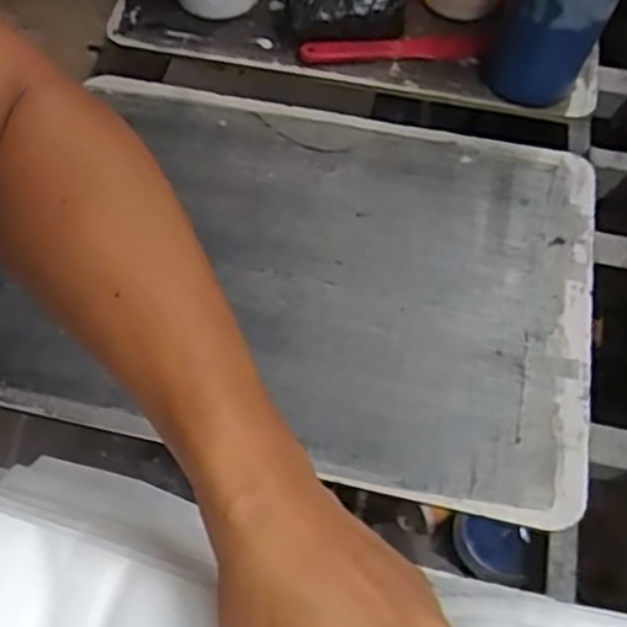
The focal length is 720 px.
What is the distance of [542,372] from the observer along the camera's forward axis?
66.9 centimetres

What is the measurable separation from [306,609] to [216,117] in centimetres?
63.9

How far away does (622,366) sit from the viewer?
1.377 meters

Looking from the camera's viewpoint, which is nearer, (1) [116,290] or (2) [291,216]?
(1) [116,290]

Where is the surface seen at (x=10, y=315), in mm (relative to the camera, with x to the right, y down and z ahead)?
(-284, 3, 648)

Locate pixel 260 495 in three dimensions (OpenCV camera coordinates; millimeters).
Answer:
(-21, 72, 277)

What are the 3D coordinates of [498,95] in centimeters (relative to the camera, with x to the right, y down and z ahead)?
(20.1, -24.0, 85.1)

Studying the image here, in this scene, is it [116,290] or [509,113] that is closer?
[116,290]

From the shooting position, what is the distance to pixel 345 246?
0.718 meters

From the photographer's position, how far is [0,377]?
0.615 metres

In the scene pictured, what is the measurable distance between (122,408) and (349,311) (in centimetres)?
22.7

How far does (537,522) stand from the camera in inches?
23.23

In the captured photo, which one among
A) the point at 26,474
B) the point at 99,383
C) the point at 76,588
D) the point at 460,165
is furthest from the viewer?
the point at 460,165

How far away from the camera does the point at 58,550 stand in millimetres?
336

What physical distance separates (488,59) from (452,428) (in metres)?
0.437

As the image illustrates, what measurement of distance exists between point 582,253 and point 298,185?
287mm

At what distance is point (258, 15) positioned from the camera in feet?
2.874

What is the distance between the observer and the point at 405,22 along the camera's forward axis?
2.765 ft

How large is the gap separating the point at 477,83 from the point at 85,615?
72.2 cm

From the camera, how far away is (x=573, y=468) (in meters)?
0.617

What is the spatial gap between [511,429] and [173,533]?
36.0cm

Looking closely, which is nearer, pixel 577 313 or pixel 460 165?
pixel 577 313

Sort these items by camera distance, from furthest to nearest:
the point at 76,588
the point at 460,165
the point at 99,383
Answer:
the point at 460,165 > the point at 99,383 > the point at 76,588
